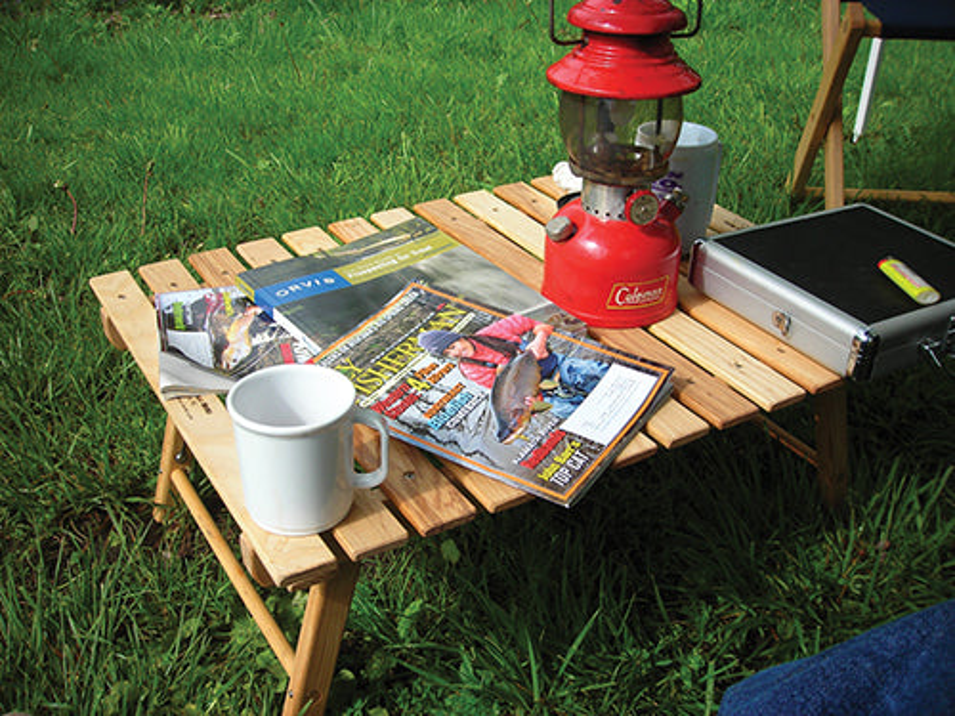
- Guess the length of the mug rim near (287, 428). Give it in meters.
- 0.082 m.
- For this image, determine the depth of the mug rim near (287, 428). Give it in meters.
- 0.853 m.
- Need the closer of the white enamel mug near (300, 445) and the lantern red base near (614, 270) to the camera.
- The white enamel mug.
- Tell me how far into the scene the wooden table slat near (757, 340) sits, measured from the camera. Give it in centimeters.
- 109.1 cm.
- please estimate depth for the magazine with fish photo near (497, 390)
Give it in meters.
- 1.012 m.
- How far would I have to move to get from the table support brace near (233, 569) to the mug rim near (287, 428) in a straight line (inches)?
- 11.2 in.
